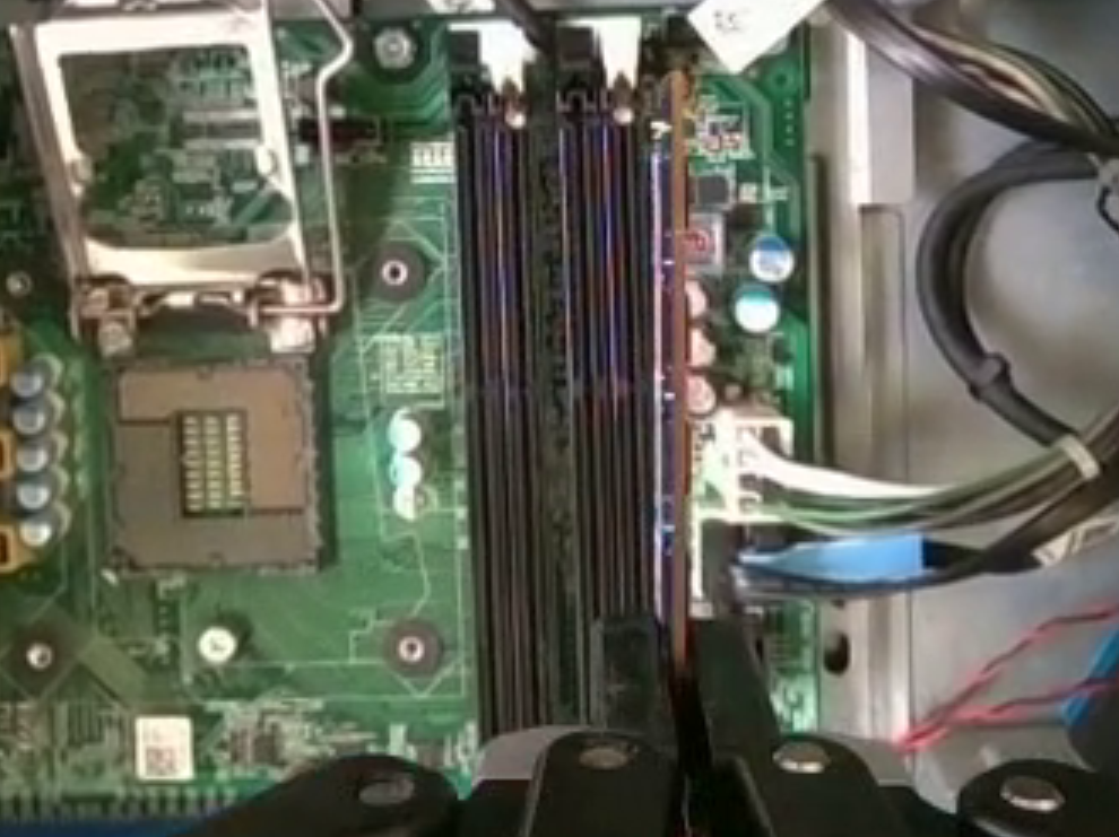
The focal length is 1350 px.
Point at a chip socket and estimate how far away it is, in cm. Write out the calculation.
Location: (215, 442)
Edges: (116, 465), (317, 465)
Apparent size = 317 − 116 = 201 px
Physical size ≈ 4.0 cm
Depth = focal length × physical size ÷ apparent size = 1350 × 4.0 ÷ 201 = 26.9 cm
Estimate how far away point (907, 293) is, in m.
0.271
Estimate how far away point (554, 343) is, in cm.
25.7
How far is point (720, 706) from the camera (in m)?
0.132
